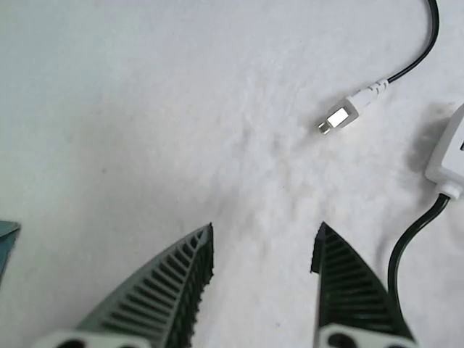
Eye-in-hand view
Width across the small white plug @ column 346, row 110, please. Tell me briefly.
Roughly 1.1 centimetres.

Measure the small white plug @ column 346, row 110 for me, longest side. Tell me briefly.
It measures roughly 4.6 centimetres.

